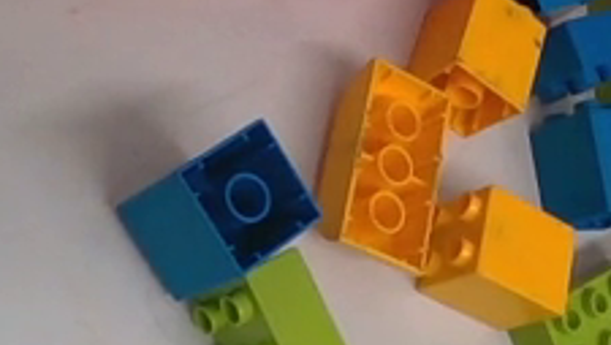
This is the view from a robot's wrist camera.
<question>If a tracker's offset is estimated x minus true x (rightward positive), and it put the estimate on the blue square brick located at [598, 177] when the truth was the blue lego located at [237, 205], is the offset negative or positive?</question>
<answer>positive</answer>
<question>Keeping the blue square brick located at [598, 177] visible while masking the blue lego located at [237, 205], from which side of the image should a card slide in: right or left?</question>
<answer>left</answer>
